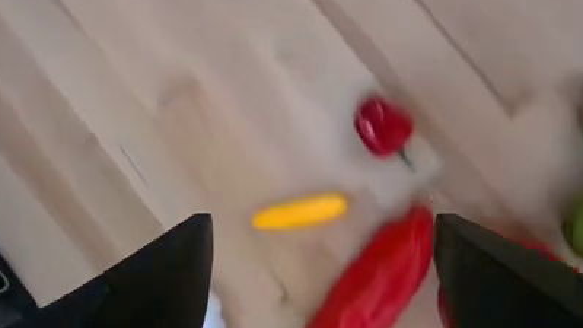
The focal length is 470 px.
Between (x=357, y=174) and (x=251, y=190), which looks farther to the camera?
(x=251, y=190)

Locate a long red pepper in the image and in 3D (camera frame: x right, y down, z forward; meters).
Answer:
[366,293], at (0.042, 0.073, 0.268)

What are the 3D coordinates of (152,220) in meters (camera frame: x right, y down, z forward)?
(-0.099, 0.040, 0.336)

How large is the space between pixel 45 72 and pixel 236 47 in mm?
151

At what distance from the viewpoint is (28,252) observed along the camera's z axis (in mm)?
374

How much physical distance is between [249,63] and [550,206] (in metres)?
0.193

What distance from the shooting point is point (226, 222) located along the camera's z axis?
319mm

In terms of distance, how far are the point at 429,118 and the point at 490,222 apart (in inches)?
2.72

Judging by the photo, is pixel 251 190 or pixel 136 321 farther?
pixel 251 190

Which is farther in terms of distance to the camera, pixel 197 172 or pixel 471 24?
pixel 197 172

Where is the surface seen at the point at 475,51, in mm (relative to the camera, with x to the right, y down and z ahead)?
(101, -62, 258)

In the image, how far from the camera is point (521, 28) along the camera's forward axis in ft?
0.818

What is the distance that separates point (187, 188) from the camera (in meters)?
0.323

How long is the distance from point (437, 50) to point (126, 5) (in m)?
0.203

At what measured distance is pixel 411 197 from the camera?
281 mm

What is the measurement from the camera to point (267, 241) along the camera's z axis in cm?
31.3

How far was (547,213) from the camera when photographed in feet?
0.858

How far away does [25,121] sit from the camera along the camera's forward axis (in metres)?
0.352
